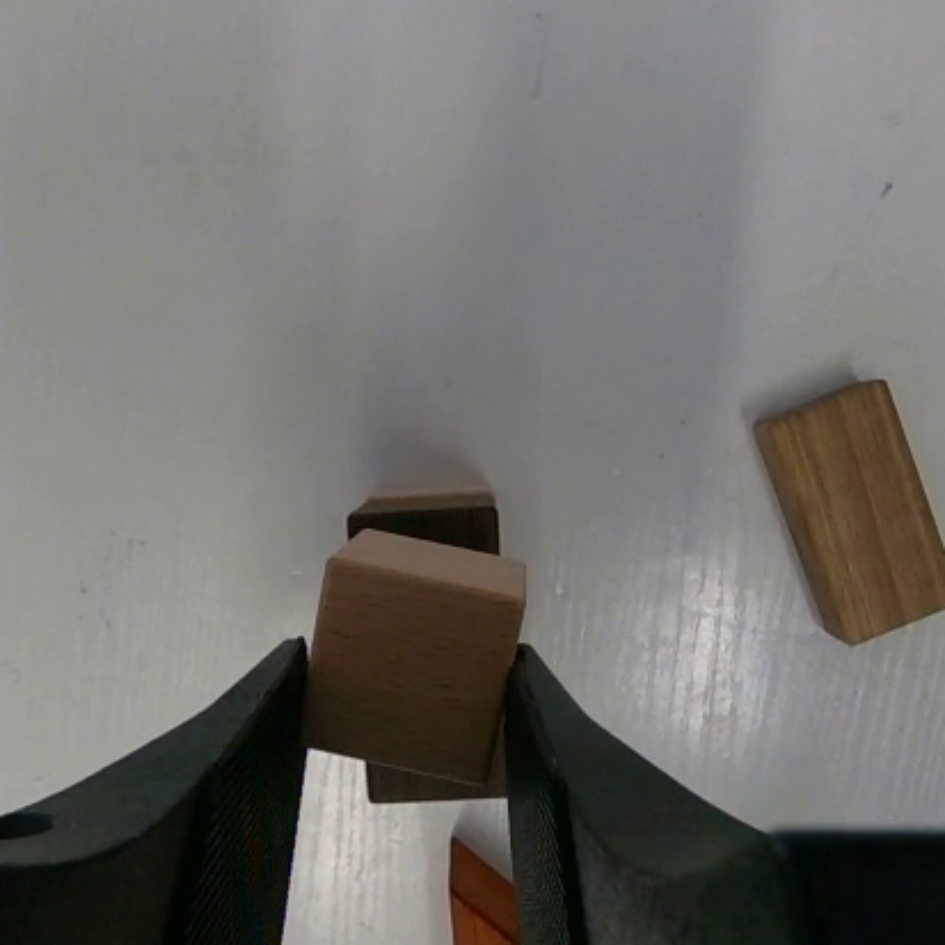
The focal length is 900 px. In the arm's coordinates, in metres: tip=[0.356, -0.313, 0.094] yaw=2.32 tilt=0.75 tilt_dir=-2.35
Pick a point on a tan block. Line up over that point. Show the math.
Tan block: pixel (419, 623)
Where the gripper would land: (405, 659)
Gap right in the picture: about 0.003 m
Gap up in the picture: about 0.008 m
Picture right, in the arm's axes = (cos(yaw), sin(yaw)) = (cos(2.32), sin(2.32)) = (-0.681, 0.732)
Picture up, in the arm's axes = (-sin(yaw), cos(yaw)) = (-0.732, -0.681)
Move = gap right * picture right + gap up * picture up = 0.003 * (-0.681, 0.732) + 0.008 * (-0.732, -0.681) = (-0.008, -0.003) m
Target = tip + move = (0.356, -0.313) + (-0.008, -0.003) = (0.348, -0.316) m
Distance to move = sqrt((-0.008)^2 + (-0.003)^2) = 0.009 m
Lined up before the move (within 0.02 m)? 0.009 < 0.02, so yes
